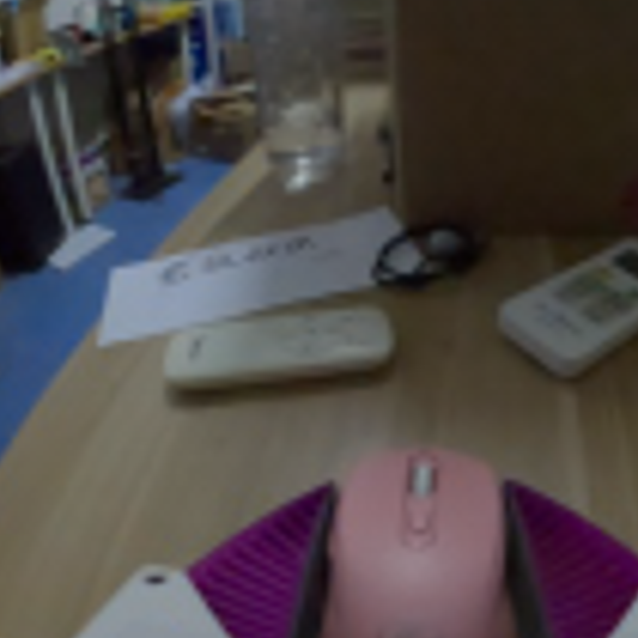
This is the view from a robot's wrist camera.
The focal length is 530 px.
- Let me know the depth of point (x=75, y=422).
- Around 10.4 inches.
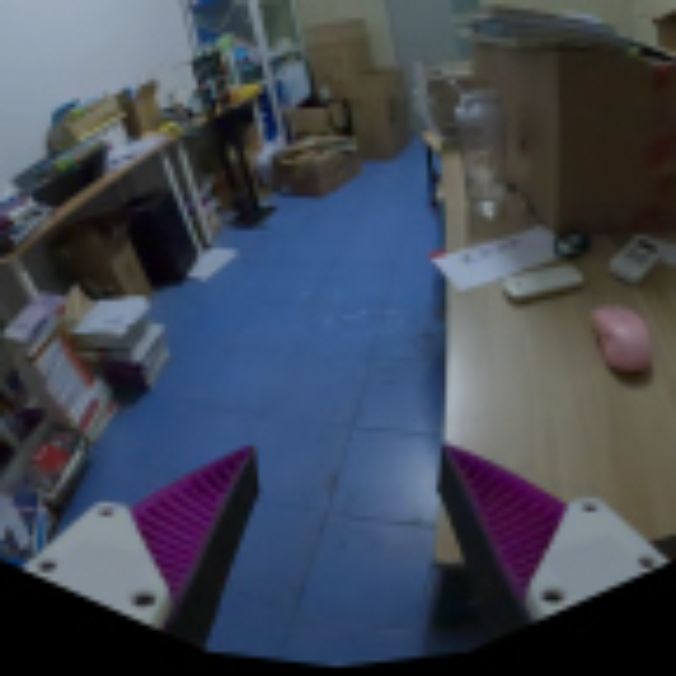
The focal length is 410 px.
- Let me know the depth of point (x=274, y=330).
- Around 68.2 inches.
